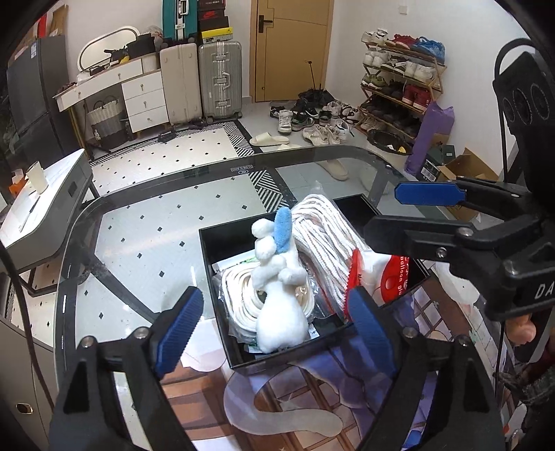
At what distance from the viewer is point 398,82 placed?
114.7 cm

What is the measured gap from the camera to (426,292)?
21.5cm

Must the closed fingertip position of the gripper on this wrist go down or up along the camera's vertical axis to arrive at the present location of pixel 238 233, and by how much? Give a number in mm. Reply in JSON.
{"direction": "up", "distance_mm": 31}

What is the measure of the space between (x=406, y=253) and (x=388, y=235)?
1.1 centimetres

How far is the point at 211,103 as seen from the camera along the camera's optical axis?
4.854ft

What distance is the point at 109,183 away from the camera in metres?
1.05

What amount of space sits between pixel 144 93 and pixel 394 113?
198.2 centimetres

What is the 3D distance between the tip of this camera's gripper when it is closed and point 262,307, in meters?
0.02

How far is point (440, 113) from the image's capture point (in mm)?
869

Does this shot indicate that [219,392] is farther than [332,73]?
No

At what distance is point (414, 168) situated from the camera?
47.58 inches

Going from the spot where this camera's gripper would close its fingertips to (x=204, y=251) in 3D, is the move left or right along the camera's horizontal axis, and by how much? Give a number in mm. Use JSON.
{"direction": "left", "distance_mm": 56}

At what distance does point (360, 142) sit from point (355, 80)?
3.019 feet

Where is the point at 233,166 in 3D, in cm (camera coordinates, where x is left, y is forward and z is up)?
(7.9, 38.0, 12.0)

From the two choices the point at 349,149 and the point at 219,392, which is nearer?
the point at 219,392

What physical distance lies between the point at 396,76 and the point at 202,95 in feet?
5.19

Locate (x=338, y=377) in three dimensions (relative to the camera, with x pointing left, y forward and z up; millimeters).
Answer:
(-57, 155, -136)

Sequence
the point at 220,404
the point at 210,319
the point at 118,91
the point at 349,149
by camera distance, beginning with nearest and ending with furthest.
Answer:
the point at 220,404 < the point at 210,319 < the point at 349,149 < the point at 118,91

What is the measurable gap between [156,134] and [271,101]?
4.282 ft

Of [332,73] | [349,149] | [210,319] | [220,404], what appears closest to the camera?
[220,404]

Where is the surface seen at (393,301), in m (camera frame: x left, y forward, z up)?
(-0.086, 0.133, -0.053)

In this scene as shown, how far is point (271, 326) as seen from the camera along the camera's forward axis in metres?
0.13

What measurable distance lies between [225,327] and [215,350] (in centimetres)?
7.1

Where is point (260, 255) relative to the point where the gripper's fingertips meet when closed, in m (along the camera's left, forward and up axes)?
(0.009, 0.001, 0.019)

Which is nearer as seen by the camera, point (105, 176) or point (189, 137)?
point (105, 176)

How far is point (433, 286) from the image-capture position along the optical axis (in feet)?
0.72

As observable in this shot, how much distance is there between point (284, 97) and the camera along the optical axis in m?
2.10
